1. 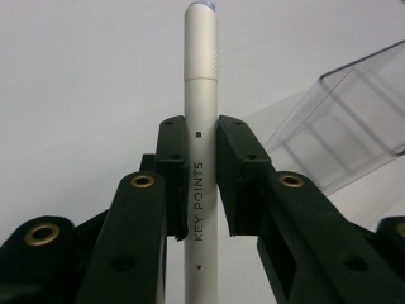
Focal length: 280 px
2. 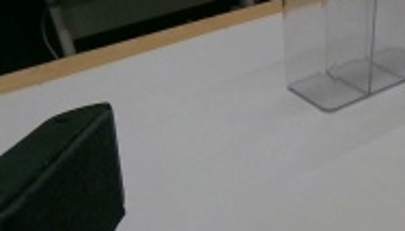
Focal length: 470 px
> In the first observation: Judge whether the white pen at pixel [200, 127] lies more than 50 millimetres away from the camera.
yes
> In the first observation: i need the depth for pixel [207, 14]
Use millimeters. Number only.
91
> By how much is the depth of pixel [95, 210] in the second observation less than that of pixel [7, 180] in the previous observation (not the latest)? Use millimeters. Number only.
102
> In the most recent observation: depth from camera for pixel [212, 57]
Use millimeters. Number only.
482
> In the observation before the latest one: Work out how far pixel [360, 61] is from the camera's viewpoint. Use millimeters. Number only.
194
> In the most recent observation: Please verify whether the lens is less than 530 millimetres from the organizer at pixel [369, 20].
yes
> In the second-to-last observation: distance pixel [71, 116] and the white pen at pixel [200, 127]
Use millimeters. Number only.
183
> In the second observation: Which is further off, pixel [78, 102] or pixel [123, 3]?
pixel [123, 3]
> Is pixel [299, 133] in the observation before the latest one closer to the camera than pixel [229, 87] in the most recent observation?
yes
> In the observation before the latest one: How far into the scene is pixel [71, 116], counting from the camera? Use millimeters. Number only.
235
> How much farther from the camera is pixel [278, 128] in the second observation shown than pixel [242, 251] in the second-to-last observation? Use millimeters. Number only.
139
